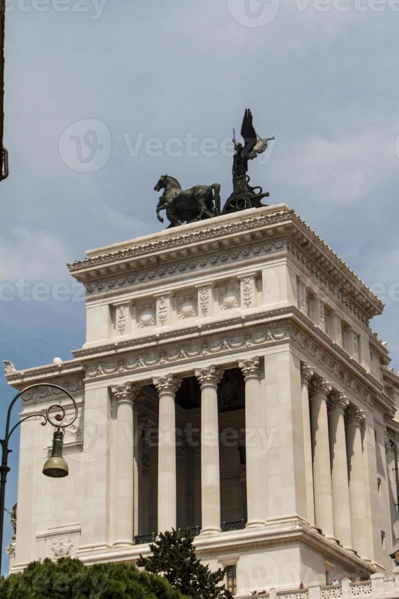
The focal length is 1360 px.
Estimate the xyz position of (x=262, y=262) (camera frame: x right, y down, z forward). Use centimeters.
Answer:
(327, -193, 7094)

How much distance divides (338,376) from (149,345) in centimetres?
1067

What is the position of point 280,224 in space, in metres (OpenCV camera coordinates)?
(4.23, -3.88, 70.38)

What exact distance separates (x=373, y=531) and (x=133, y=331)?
1701 cm

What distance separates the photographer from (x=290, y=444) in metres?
66.2

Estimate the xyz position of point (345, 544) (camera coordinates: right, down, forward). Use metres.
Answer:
(7.52, 12.61, 69.75)

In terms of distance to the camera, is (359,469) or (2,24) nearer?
(2,24)

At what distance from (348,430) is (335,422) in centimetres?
276

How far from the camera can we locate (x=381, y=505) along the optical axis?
250ft

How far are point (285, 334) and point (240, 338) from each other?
2522mm

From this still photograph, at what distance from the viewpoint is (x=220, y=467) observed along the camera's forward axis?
2997 inches

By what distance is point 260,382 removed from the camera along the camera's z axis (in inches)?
2699

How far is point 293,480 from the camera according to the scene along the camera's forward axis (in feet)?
214

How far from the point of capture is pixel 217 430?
69.1 metres

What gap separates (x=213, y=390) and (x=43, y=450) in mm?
10756

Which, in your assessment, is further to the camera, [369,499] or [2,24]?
[369,499]

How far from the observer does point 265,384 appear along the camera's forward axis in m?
68.4

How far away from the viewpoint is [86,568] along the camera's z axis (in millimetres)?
50125

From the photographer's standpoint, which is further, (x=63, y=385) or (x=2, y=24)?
(x=63, y=385)

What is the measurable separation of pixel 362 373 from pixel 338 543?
11193 mm

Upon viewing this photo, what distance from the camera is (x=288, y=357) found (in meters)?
67.8
